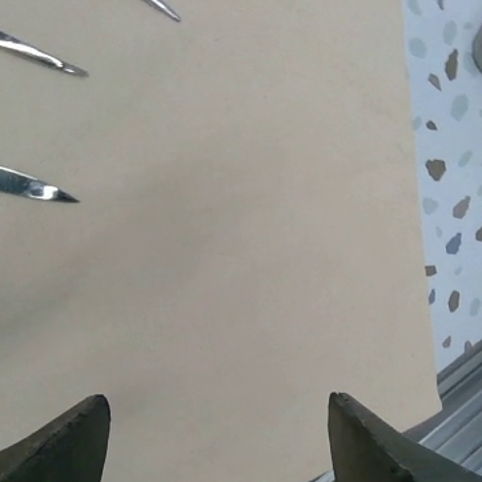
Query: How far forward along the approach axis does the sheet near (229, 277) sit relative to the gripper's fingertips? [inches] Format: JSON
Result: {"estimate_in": 5.0}
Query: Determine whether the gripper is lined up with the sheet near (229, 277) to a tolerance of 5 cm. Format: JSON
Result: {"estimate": false}
